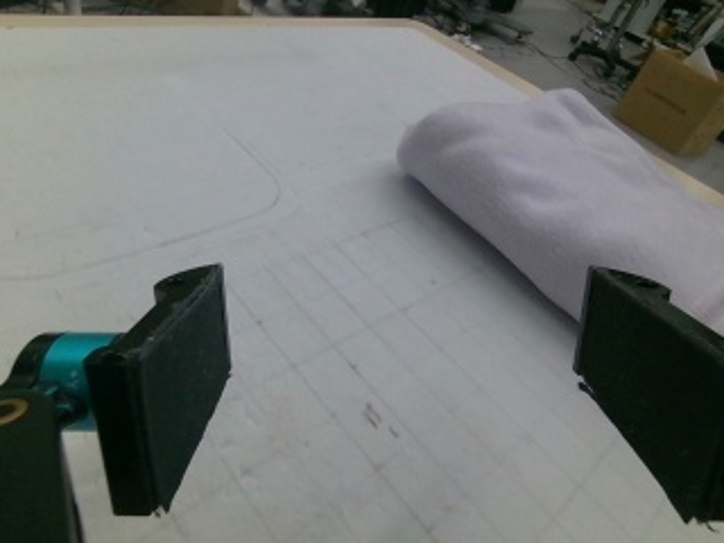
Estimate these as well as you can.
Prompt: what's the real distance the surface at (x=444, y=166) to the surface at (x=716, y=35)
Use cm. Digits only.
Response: 352.3

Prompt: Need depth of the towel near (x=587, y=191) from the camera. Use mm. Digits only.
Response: 255

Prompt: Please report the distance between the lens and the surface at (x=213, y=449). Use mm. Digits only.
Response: 148

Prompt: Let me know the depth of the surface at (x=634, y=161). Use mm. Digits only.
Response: 314

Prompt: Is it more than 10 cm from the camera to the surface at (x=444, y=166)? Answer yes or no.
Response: Yes.

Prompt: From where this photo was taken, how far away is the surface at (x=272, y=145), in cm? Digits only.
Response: 28.9

